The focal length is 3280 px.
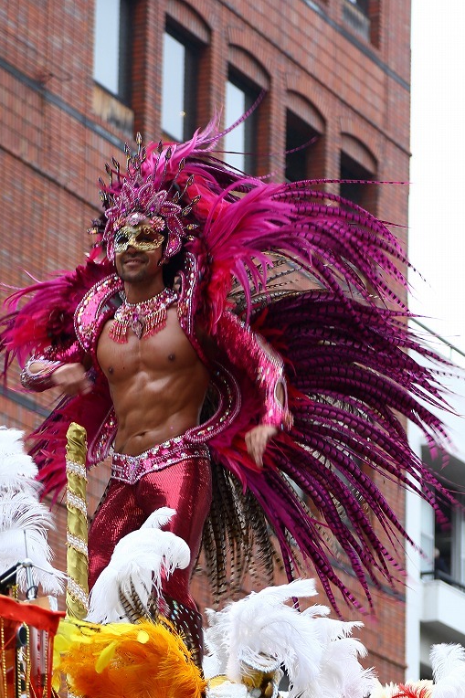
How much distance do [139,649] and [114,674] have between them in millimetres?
145

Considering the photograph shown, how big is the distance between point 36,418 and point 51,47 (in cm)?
448

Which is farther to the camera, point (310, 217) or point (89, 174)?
point (89, 174)

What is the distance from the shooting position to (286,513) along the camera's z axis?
14.9m

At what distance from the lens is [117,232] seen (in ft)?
47.7

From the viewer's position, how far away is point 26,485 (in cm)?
1336

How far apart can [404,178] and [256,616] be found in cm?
2832

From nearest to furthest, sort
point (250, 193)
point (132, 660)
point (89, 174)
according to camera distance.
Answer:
point (132, 660)
point (250, 193)
point (89, 174)

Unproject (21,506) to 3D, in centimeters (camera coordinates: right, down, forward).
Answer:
(-85, 64, 1326)

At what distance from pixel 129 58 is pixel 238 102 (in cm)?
311

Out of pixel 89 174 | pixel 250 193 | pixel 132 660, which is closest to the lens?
pixel 132 660

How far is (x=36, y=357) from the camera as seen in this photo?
1517 cm

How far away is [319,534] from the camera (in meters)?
15.0

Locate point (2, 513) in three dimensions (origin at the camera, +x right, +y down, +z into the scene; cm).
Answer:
(-93, 67, 1326)

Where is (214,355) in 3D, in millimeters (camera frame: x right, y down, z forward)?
(-80, 30, 14450)

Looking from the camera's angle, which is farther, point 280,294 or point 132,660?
point 280,294

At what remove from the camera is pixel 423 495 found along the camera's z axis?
577 inches

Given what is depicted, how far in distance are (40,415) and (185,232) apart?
14.8m

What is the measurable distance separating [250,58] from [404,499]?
247 inches

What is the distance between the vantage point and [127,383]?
1437 centimetres

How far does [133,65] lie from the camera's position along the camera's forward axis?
3434 centimetres

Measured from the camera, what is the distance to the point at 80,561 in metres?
12.8

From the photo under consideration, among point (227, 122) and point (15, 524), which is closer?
point (15, 524)
